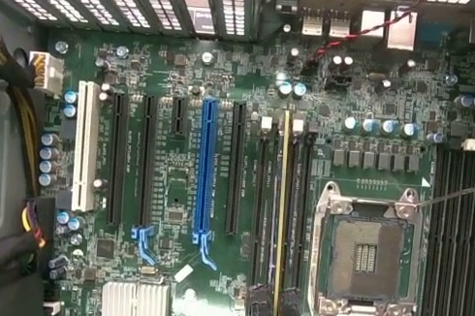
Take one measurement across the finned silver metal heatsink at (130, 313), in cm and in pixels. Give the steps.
Real span ≈ 4.7 cm
Endpoints: (100, 312), (169, 315)
Span in pixels = sqrt((169 - 100)^2 + (315 - 312)^2) = 69 px
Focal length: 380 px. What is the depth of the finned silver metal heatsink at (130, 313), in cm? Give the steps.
Depth = focal length * real span / span in pixels = 380 * 4.7 / 69 = 25.9 cm
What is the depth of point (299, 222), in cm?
26.7
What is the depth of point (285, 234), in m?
0.267
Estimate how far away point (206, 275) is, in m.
0.270
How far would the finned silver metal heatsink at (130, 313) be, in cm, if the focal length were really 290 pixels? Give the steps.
Depth = focal length * real span / span in pixels = 290 * 4.7 / 69 = 19.8 cm
